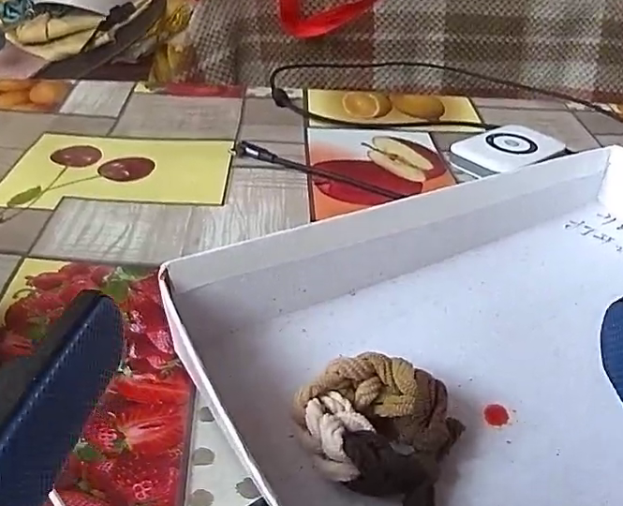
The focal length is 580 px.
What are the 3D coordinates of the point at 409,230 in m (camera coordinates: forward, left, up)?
(0.271, -0.046, 0.011)

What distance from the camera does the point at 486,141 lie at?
42.1 cm

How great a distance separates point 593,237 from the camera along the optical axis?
31.7 centimetres

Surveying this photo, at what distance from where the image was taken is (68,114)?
0.44 meters

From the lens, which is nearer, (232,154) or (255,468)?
(255,468)

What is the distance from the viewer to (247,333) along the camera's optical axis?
0.788 ft

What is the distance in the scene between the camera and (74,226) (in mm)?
310

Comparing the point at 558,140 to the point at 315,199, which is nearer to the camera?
the point at 315,199

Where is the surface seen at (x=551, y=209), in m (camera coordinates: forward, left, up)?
(0.327, -0.144, 0.023)

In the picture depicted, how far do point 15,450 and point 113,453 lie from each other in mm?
129

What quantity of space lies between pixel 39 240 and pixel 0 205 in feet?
0.17

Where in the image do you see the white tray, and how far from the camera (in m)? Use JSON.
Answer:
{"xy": [389, 224], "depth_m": 0.263}

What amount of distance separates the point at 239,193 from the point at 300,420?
19.6 cm

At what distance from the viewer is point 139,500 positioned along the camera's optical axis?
17.5 centimetres

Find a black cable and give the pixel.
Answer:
(472, 73)

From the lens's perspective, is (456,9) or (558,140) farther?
(456,9)

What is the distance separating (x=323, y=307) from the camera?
25.8cm

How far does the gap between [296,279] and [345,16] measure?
0.41m

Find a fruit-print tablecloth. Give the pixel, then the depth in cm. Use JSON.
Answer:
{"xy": [108, 177], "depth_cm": 36.5}

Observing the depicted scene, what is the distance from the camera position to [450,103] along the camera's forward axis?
0.52 meters
